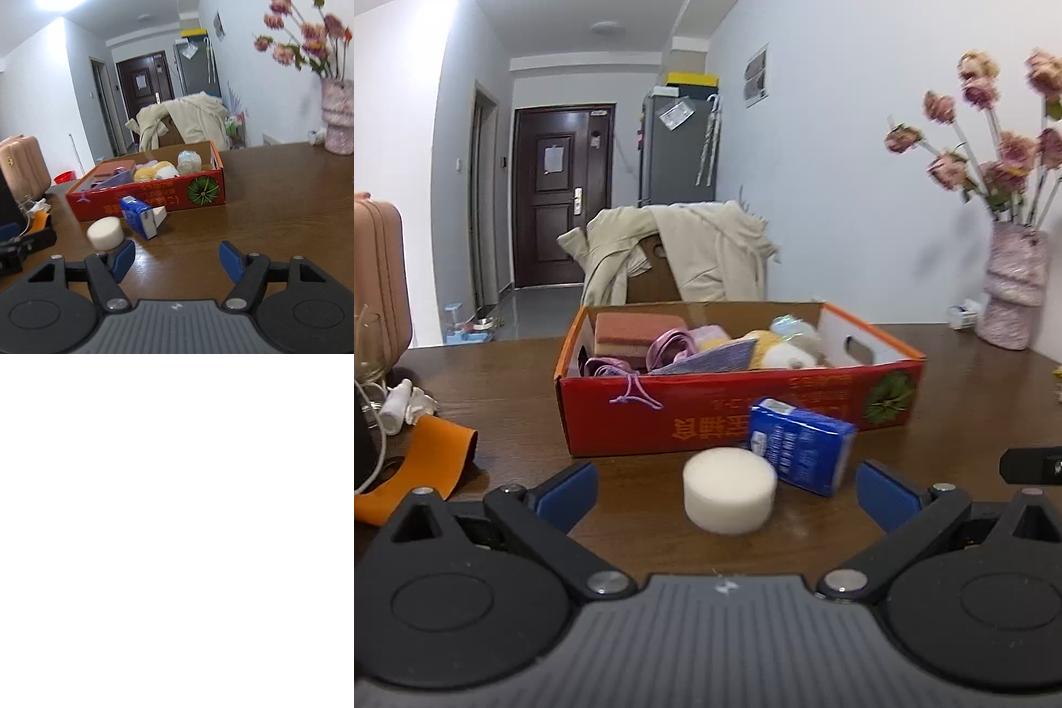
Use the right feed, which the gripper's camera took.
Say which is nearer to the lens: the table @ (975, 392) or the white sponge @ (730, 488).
white sponge
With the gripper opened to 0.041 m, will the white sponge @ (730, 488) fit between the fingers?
no
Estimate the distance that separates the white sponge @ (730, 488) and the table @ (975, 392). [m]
0.388
